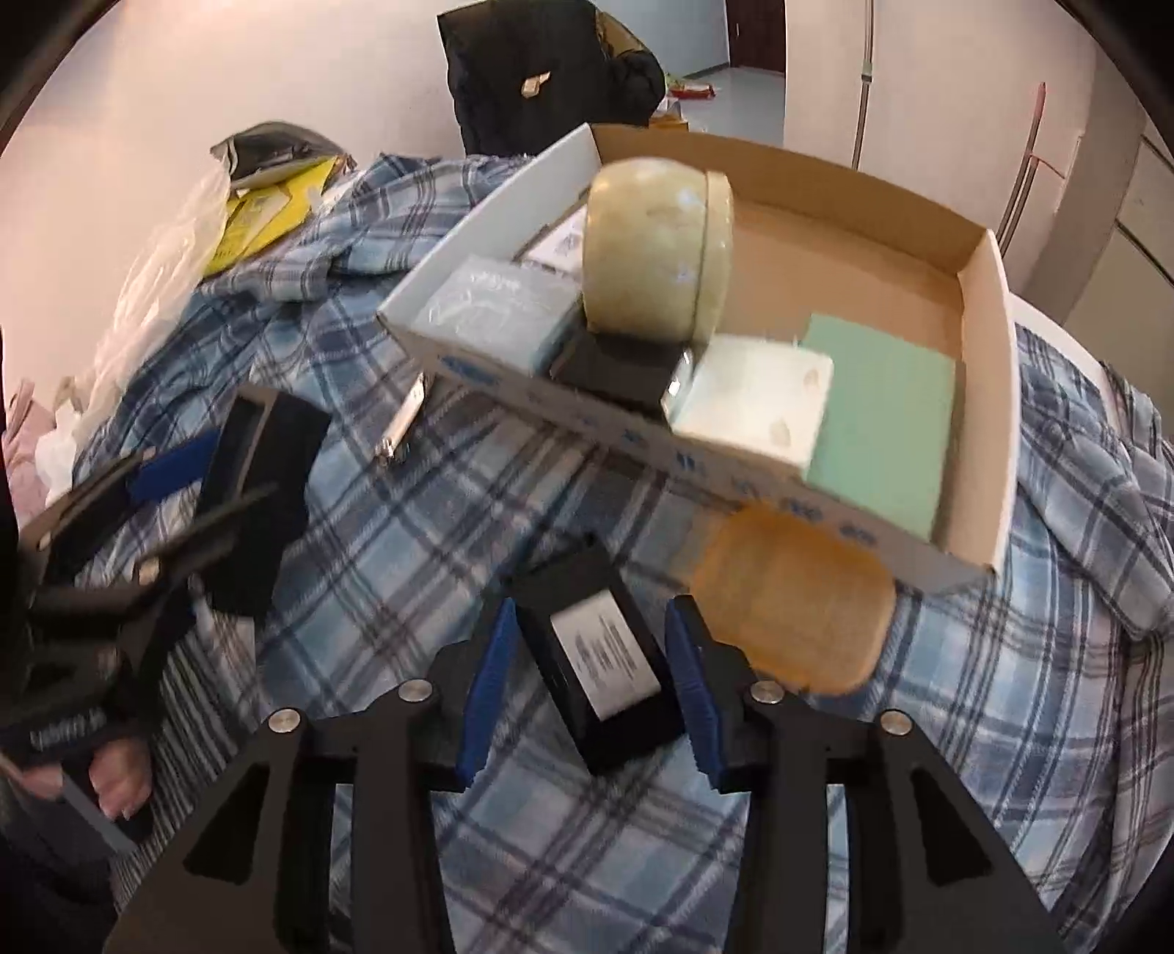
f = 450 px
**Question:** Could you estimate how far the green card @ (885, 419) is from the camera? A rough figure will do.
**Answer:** 14 centimeters

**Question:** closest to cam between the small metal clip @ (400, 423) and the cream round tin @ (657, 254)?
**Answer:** The cream round tin

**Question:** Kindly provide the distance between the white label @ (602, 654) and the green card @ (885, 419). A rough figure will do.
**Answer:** 13 centimeters

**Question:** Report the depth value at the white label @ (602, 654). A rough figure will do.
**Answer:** 11 centimeters

